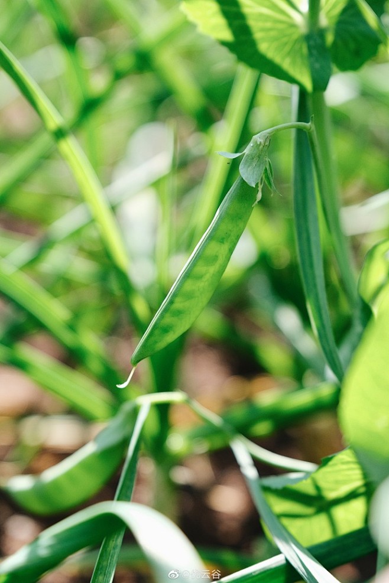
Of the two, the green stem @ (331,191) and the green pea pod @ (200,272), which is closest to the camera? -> the green pea pod
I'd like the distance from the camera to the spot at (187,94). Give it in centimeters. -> 40.8 centimeters
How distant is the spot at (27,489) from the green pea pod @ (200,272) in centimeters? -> 12.3 centimeters
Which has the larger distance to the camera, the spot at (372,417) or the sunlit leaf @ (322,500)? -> the sunlit leaf @ (322,500)
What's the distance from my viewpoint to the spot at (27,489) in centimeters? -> 29.8 centimeters
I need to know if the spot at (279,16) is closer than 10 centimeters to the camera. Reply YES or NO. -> NO
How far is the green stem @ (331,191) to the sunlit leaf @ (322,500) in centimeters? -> 10.6 centimeters
